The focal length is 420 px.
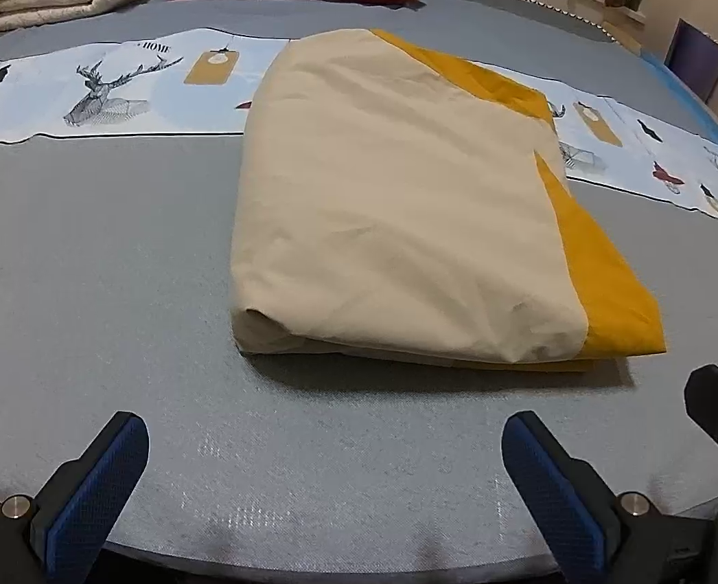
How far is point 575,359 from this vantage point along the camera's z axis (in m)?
0.277

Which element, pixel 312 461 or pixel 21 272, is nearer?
pixel 312 461

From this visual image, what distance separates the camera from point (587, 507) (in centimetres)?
7.1

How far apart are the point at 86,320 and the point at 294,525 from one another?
0.677 ft

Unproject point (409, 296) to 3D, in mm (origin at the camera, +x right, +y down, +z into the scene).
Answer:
(28, 2, 233)

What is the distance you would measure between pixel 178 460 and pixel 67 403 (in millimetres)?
90

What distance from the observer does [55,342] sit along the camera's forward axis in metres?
0.250

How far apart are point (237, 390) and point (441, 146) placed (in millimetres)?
242

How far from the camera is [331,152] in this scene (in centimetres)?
29.1

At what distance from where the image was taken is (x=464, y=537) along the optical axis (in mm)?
218

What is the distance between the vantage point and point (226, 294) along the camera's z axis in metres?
0.298

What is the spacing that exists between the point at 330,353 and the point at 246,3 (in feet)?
2.626

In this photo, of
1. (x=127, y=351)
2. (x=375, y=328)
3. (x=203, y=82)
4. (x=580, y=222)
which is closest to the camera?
(x=375, y=328)

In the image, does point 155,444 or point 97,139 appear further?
point 97,139

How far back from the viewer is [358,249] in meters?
0.236

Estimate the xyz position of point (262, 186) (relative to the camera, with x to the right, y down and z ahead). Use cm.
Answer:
(-6.2, -6.9, 26.6)

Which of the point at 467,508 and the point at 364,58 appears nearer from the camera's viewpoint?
the point at 467,508

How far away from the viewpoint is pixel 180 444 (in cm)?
22.8

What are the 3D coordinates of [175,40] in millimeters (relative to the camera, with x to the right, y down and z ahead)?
(-296, -419, 566)

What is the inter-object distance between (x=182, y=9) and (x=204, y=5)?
4.8cm

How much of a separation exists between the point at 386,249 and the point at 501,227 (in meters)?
0.096

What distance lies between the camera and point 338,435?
0.248 metres

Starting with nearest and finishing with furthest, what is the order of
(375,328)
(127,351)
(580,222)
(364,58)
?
1. (375,328)
2. (127,351)
3. (580,222)
4. (364,58)
